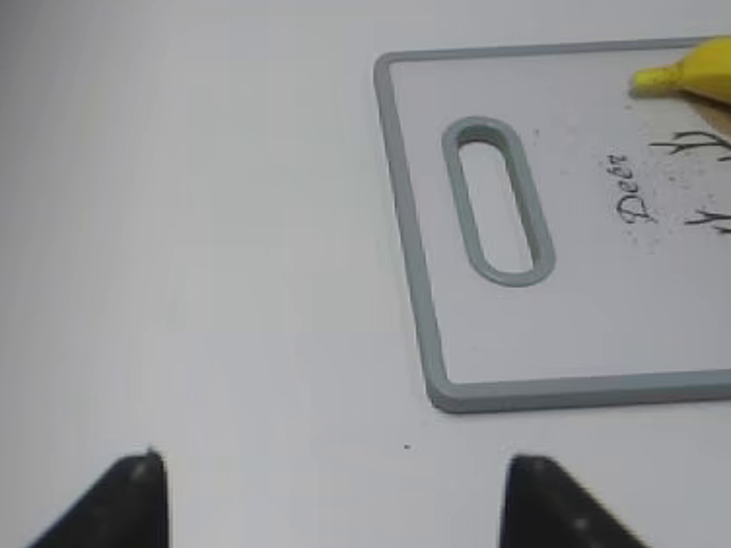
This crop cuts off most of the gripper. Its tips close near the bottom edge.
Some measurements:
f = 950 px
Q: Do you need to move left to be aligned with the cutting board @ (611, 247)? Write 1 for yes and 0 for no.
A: 0
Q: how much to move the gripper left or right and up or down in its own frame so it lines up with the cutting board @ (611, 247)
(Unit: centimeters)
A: Shift 13.2 cm right and 7.0 cm down.
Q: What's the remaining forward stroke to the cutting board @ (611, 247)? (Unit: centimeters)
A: That'd be 31.6 cm.
